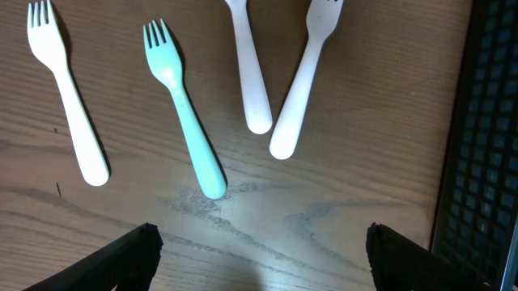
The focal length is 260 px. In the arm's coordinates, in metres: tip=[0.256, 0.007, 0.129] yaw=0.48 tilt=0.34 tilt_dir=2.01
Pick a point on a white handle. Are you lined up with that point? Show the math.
White handle: at (286, 132)
Going straight down, the gripper lands at: (257, 164)
Offset right in the image: about 0.025 m
Offset up in the image: about 0.030 m
Image right, in the arm's axes = (cos(yaw), sin(yaw)) = (cos(0.48), sin(0.48)) = (0.887, 0.462)
Image up, in the arm's axes = (-sin(yaw), cos(yaw)) = (-0.462, 0.887)
Move = offset right * image right + offset up * image up = 0.025 * (0.887, 0.462) + 0.030 * (-0.462, 0.887) = (0.008, 0.038) m
New position = tip + move = (0.256, 0.007) + (0.008, 0.038) = (0.264, 0.045) m
Length of the move = sqrt(0.008^2 + 0.038^2) = 0.039 m
Lined up (within 0.02 m)? 0.039 >= 0.02, so no
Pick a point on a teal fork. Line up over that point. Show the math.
Teal fork: at (164, 61)
Going straight down, the gripper lands at: (257, 164)
Offset right in the image: about -0.076 m
Offset up in the image: about 0.087 m
Image right, in the arm's axes = (cos(yaw), sin(yaw)) = (cos(0.48), sin(0.48)) = (0.887, 0.462)
Image up, in the arm's axes = (-sin(yaw), cos(yaw)) = (-0.462, 0.887)
Move = offset right * image right + offset up * image up = -0.076 * (0.887, 0.462) + 0.087 * (-0.462, 0.887) = (-0.108, 0.042) m
New position = tip + move = (0.256, 0.007) + (-0.108, 0.042) = (0.148, 0.049) m
Length of the move = sqrt((-0.108)^2 + 0.042^2) = 0.116 m
Lined up before moving (within 0.02 m)? 0.116 >= 0.02, so no
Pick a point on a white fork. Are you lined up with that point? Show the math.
White fork: at (45, 41)
Going straight down, the gripper lands at: (257, 164)
Offset right in the image: about -0.173 m
Offset up in the image: about 0.103 m
Image right, in the arm's axes = (cos(yaw), sin(yaw)) = (cos(0.48), sin(0.48)) = (0.887, 0.462)
Image up, in the arm's axes = (-sin(yaw), cos(yaw)) = (-0.462, 0.887)
Move = offset right * image right + offset up * image up = -0.173 * (0.887, 0.462) + 0.103 * (-0.462, 0.887) = (-0.201, 0.011) m
New position = tip + move = (0.256, 0.007) + (-0.201, 0.011) = (0.055, 0.018) m
Length of the move = sqrt((-0.201)^2 + 0.011^2) = 0.201 m
Lined up (within 0.02 m)? 0.201 >= 0.02, so no
